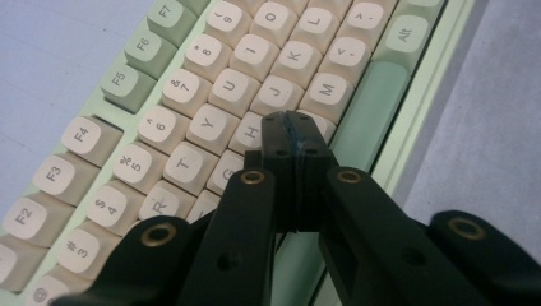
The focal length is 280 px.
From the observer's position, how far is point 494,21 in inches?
5.39

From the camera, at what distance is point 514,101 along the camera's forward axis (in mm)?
124

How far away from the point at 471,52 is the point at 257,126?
0.373 feet

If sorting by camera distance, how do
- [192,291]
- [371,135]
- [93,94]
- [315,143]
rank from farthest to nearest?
[93,94], [371,135], [315,143], [192,291]

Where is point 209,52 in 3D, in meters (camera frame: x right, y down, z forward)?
(-0.027, -0.045, 0.120)

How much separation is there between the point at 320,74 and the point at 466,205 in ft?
0.272

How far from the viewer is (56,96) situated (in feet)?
0.574

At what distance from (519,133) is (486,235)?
0.299ft

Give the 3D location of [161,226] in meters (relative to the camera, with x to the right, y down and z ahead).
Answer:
(-0.025, 0.017, 0.063)

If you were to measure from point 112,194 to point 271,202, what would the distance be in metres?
0.075

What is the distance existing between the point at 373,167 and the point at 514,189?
0.206 feet

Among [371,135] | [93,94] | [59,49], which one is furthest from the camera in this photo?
[59,49]

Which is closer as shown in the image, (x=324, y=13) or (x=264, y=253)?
(x=264, y=253)

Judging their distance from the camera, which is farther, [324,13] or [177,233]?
[324,13]

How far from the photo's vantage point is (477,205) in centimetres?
11.5

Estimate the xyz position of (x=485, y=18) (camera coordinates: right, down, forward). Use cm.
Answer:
(10.8, -6.9, 13.8)

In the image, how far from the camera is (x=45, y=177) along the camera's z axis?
11.1 centimetres

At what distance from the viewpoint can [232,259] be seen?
5.3cm

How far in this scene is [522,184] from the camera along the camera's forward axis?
11.4 centimetres

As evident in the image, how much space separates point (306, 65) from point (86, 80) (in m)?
0.146

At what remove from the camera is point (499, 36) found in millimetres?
134

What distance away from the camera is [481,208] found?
11.4cm
